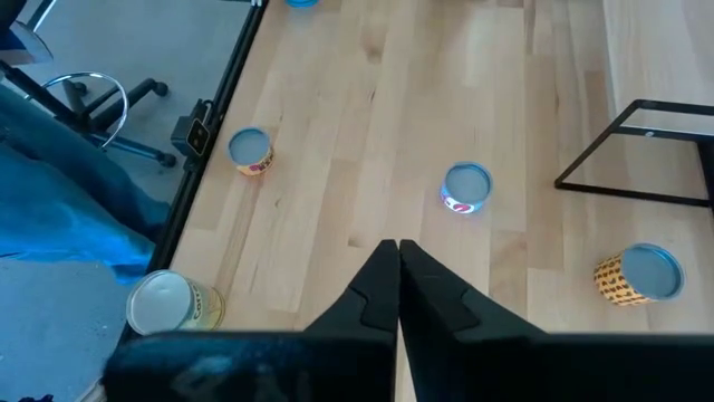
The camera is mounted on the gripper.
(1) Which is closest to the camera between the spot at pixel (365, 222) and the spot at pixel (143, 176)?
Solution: Closer: the spot at pixel (365, 222)
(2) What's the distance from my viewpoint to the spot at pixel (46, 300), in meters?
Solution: It's about 1.31 m away.
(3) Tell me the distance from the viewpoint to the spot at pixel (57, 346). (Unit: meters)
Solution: 1.25 m or so.
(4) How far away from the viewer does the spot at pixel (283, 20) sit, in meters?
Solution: The camera is 0.67 m from the spot at pixel (283, 20).
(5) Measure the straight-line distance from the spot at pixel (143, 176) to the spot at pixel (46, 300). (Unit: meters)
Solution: Approximately 0.56 m.
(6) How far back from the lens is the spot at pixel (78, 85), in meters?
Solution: I'd say 1.61 m.
